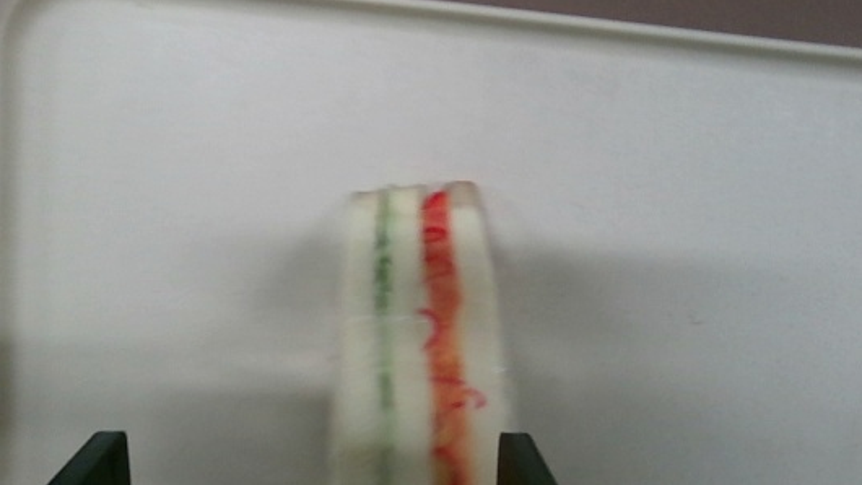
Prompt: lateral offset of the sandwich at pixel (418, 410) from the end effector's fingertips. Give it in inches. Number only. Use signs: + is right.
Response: 1.1

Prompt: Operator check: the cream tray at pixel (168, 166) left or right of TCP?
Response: left

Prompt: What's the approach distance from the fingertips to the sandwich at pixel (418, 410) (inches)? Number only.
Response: 0.7

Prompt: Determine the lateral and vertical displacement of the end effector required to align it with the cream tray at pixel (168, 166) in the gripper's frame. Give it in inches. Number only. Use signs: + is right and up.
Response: -2.5, 2.6

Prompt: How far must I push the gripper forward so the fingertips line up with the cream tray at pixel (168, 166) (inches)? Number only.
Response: 3.6

